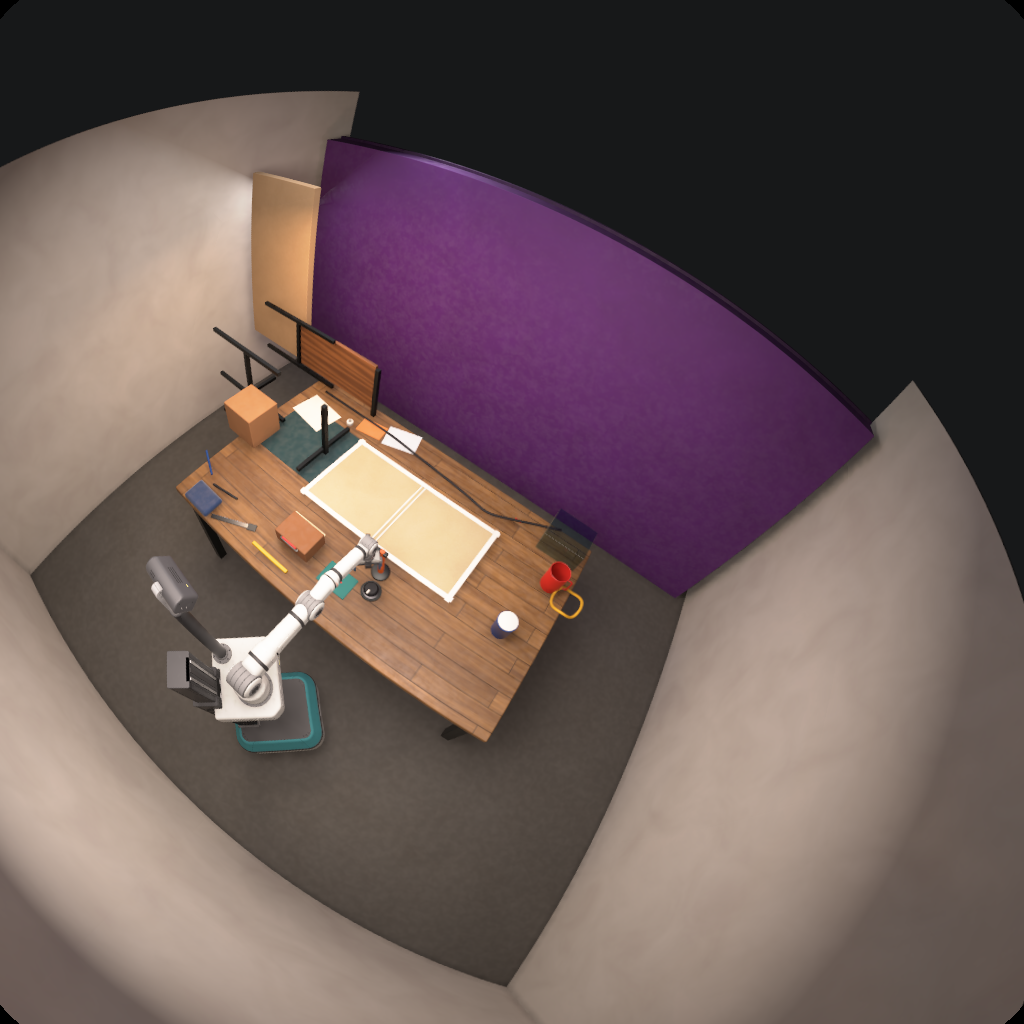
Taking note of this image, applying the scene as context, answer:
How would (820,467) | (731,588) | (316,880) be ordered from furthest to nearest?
(731,588) → (820,467) → (316,880)

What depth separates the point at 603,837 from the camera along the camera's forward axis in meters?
2.139

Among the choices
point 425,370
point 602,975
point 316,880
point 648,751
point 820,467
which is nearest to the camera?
point 602,975

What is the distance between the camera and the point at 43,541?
5.937ft

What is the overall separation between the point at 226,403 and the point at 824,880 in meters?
3.529

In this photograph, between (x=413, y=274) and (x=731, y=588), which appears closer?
(x=413, y=274)

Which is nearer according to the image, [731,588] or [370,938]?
[370,938]

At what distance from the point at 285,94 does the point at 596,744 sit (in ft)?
16.351

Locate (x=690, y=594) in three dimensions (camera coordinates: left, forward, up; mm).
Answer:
(-1584, 3534, -732)

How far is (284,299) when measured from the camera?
7.955 ft

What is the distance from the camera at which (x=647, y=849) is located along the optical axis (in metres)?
1.718

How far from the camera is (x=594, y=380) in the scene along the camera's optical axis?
2.624 m

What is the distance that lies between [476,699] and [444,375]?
2.371m

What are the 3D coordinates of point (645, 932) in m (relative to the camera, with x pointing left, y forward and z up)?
(-0.611, 1.214, -1.924)

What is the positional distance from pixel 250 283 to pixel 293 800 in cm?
366.4

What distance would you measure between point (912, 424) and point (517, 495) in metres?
3.012

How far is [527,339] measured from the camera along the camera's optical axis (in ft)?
8.705

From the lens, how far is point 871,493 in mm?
1802

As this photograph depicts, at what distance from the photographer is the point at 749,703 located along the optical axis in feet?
6.181

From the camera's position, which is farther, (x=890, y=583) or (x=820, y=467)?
(x=820, y=467)

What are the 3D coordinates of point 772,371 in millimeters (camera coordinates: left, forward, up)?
(-1451, 1996, 783)

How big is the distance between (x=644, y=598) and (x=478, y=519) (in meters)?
1.799

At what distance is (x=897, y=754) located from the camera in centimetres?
86.5
